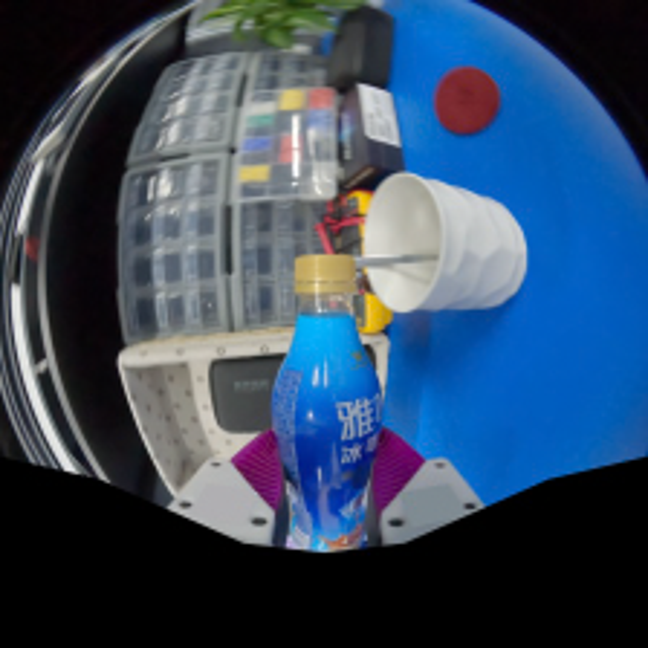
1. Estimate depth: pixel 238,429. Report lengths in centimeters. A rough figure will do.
28
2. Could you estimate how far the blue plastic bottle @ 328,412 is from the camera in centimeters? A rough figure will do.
9
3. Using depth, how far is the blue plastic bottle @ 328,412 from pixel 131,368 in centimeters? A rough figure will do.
29
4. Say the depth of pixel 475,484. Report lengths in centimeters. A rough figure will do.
17
